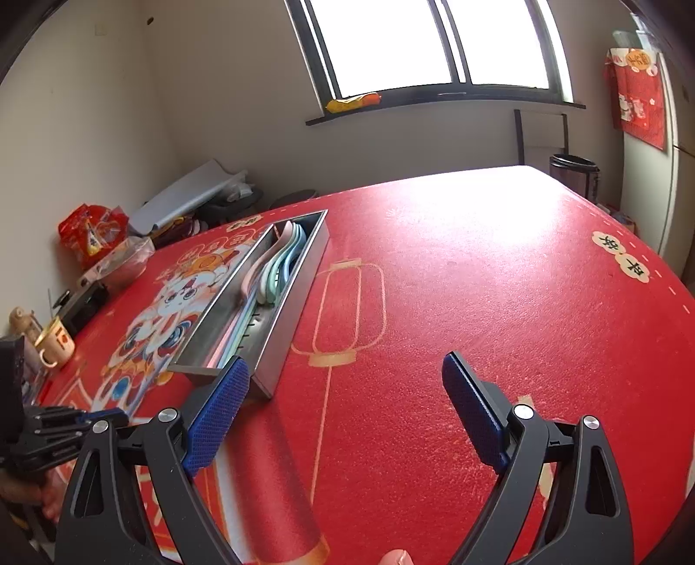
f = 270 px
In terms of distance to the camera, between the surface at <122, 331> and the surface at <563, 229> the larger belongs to the surface at <122, 331>.
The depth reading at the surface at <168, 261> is 577 millimetres.
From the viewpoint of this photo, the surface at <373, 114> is 1046 millimetres away.
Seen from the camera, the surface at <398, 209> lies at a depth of 420 millimetres.
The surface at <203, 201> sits 991 millimetres from the camera.
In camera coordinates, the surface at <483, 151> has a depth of 1069 millimetres.
